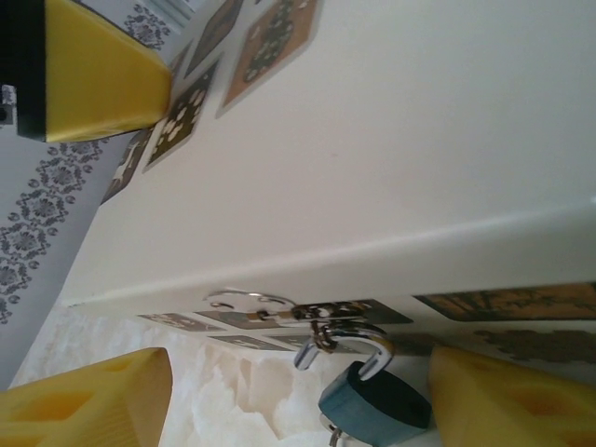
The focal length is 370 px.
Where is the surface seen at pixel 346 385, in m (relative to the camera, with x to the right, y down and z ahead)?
(0.013, 0.043, 0.099)

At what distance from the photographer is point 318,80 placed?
6.6cm

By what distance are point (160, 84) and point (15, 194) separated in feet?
1.914

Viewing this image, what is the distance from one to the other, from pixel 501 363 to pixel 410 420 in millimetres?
32

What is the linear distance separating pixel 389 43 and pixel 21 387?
92 mm

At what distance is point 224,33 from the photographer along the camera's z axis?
0.132m

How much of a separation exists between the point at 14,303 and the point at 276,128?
69.0cm

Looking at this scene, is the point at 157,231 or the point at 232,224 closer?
the point at 232,224

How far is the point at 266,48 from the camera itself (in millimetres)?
92

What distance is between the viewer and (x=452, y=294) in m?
0.061

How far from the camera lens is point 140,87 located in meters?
0.137

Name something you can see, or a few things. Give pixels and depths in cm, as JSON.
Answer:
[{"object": "padlock", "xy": [374, 406], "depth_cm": 9.5}, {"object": "hasp", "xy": [322, 312], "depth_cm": 7.4}]

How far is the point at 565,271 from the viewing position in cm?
3.7

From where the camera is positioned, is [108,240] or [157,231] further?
[108,240]

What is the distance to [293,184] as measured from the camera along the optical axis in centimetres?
5.8

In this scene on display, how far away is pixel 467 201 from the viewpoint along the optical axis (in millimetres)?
35

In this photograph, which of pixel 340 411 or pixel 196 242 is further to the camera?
pixel 340 411

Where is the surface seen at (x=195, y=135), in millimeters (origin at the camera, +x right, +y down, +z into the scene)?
(-30, -27, 106)
